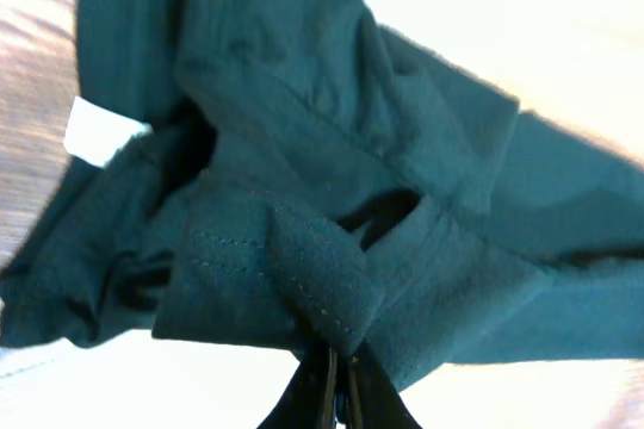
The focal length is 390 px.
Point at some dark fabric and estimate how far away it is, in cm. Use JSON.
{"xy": [385, 210], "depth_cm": 25.3}
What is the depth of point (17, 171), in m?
0.180
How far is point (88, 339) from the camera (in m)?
0.200
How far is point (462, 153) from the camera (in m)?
0.251
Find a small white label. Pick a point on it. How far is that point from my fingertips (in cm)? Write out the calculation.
Where the fingertips would meet: at (339, 352), depth: about 9.5 cm
Small white label: at (99, 130), depth: about 18.5 cm
Forward = object depth - fingertip depth = 18.5 - 9.5 = 9.0 cm
Right of the fingertips: about -11.6 cm
Down from the fingertips: about -7.5 cm
Total distance = sqrt(forward^2 + right^2 + down^2) = sqrt(9.0^2 + (-11.6)^2 + (-7.5)^2) = 16.5 cm
